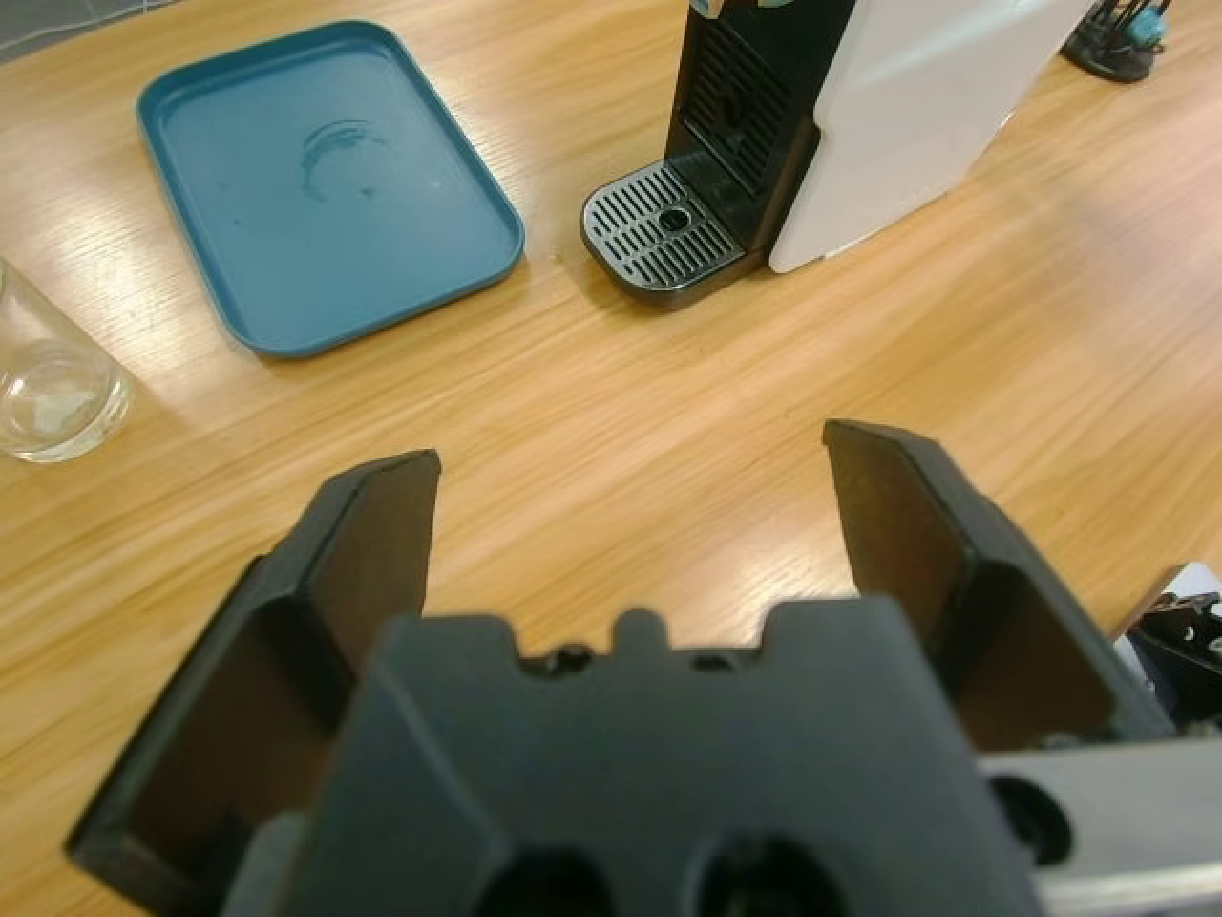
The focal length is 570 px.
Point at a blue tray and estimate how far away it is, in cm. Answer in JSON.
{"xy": [327, 182], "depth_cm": 34.1}
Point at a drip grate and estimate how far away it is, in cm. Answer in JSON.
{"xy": [663, 234], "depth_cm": 32.8}
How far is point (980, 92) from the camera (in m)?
0.297
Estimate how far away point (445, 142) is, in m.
0.361
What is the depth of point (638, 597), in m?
0.280
